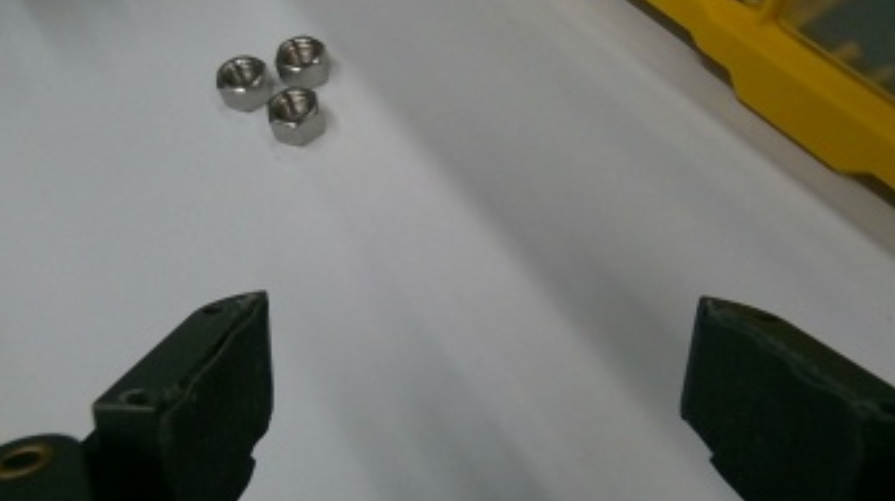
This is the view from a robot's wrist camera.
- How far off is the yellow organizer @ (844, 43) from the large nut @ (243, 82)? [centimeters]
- Around 23.1 centimeters.
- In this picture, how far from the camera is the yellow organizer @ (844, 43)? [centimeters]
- It's 19.6 centimeters away.
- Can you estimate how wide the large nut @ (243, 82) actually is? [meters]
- It measures about 0.022 meters.
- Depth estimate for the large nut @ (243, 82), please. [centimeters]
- 24.9 centimeters.
